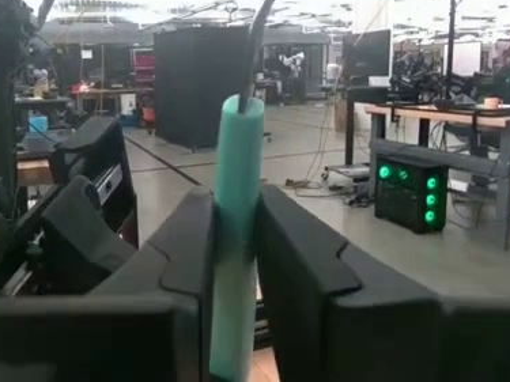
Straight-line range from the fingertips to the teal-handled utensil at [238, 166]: 0.018 m.
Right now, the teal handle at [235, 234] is 0.013 m from the gripper tips.
